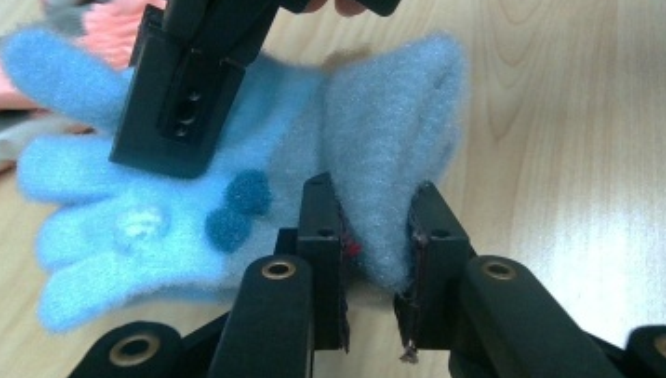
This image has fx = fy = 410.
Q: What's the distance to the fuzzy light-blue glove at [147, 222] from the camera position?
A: 0.097 m
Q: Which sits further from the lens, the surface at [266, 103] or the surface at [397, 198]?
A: the surface at [266, 103]
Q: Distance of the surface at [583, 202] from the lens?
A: 0.164 m
